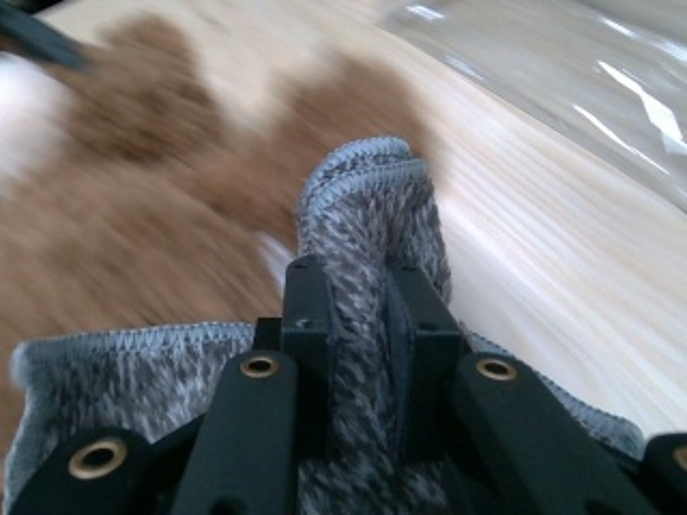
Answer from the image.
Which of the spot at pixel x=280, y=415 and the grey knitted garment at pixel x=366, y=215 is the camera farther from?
the grey knitted garment at pixel x=366, y=215
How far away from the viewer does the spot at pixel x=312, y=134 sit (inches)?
11.4 inches
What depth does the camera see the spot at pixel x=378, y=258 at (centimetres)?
10.1 centimetres
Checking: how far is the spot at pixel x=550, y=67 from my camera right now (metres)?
0.295 metres
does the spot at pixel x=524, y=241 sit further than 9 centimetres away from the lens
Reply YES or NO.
YES
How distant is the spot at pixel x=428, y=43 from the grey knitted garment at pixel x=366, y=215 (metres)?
0.271 metres
